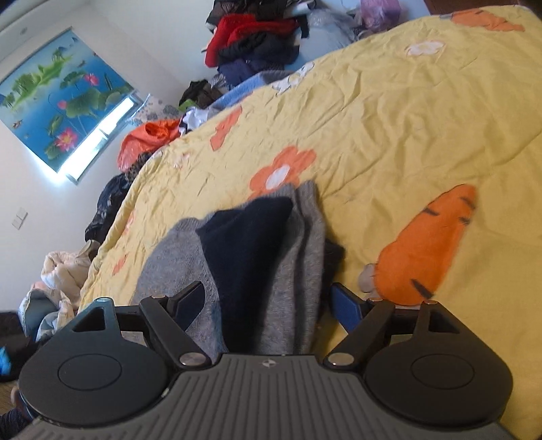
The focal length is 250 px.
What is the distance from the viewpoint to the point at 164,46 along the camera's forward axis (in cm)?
206.6

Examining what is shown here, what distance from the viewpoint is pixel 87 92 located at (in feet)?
5.65

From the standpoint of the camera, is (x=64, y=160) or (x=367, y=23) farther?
(x=64, y=160)

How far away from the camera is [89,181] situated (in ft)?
5.94

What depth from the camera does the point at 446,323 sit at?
2.60 inches

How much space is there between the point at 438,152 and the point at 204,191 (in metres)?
0.35

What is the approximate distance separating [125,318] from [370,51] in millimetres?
458

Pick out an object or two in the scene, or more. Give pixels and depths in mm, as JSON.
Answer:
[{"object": "folded grey-and-navy knitted garment", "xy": [264, 257], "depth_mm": 155}, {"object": "yellow carrot-print quilt", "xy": [390, 118], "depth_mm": 204}]

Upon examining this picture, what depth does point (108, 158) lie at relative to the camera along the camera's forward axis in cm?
194.9

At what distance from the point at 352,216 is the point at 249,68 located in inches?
58.52

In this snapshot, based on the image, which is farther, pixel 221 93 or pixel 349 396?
pixel 221 93

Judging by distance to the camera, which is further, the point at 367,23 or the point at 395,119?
the point at 367,23

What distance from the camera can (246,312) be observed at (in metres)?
0.14

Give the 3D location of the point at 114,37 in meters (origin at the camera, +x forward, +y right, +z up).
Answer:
(1.846, -1.746, 2.163)

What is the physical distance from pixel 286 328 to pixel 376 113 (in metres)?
0.22

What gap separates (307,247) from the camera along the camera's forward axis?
0.15 m

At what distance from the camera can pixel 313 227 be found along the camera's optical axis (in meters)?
0.17

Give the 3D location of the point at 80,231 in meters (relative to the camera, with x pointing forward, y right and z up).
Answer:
(1.739, -1.610, -0.041)
